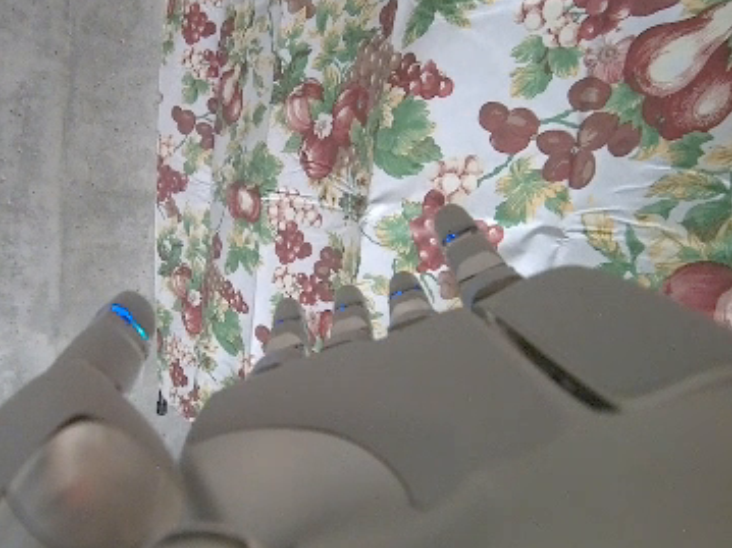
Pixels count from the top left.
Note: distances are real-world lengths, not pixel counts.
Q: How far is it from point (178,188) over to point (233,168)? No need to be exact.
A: 17 cm
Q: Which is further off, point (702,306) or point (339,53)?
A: Point (339,53)
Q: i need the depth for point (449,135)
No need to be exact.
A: 51 cm
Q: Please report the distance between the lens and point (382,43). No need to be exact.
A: 56 cm
